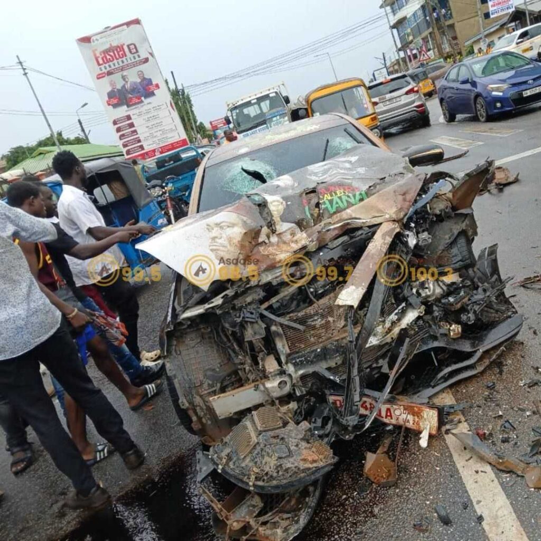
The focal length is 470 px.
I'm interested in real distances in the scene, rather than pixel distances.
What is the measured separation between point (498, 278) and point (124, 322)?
313 cm

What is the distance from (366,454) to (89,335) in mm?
2143

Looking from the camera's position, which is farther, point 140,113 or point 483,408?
point 140,113

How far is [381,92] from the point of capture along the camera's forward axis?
1414cm

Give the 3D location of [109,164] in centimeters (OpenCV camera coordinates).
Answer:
(-274, -181, 793)

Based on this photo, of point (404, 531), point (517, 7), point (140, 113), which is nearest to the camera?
point (404, 531)

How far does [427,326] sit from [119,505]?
2221 millimetres

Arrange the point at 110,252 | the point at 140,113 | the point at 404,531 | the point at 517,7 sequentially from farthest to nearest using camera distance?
the point at 517,7 > the point at 140,113 > the point at 110,252 > the point at 404,531

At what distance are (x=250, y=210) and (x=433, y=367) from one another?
1.54 m

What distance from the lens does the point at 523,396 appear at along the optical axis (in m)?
2.64

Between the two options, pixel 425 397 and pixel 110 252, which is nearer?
pixel 425 397

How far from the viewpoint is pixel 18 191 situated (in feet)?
10.4

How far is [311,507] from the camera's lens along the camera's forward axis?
86.9 inches

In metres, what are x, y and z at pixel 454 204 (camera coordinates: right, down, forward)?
(1.13, -0.41, 2.88)

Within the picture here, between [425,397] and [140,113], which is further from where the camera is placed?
[140,113]

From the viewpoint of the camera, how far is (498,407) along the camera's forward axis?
2631mm

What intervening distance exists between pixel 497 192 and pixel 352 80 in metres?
6.92

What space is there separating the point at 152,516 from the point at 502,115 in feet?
39.5

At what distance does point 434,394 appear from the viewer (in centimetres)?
277

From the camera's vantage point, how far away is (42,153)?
29.1 meters

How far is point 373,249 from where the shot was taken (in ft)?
8.52

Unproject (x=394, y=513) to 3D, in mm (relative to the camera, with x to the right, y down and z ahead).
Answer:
(594, 1161, 2227)

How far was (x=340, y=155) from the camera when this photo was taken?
12.0ft
